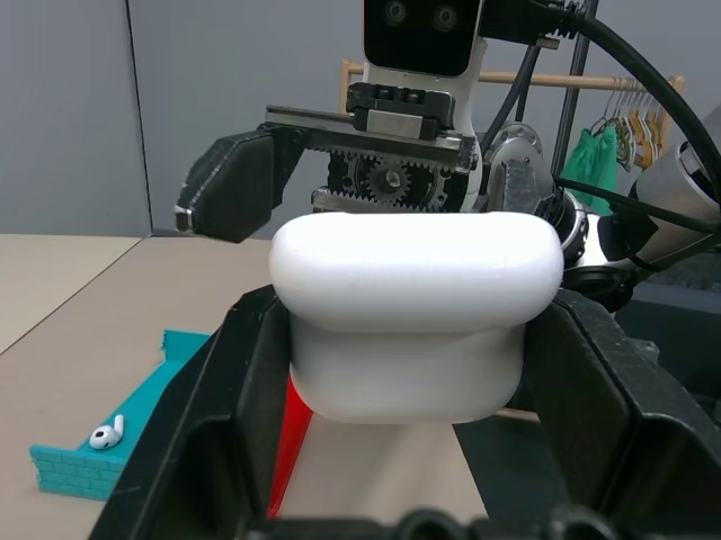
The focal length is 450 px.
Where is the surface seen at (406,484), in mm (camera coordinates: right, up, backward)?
(29, -137, -283)

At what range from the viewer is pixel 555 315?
3.11 inches

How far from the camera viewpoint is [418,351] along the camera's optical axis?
3.44 inches

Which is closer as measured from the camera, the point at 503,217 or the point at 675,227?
the point at 503,217

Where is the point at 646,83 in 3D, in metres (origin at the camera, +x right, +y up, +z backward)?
(0.096, 0.064, -0.148)

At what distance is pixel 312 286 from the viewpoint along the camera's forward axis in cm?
7.5

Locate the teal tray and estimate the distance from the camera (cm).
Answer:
(85,474), 26.1 cm

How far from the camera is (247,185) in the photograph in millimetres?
125

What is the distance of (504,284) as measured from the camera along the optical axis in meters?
0.074

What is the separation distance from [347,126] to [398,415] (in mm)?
98

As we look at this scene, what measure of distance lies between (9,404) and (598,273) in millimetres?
447

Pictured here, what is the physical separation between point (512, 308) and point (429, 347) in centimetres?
1.9

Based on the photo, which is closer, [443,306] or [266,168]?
[443,306]

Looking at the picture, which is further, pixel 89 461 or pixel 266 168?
pixel 89 461

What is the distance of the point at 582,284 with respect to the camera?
0.976ft

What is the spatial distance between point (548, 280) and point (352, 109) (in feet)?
0.328

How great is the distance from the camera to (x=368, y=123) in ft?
0.474

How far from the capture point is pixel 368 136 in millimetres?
146
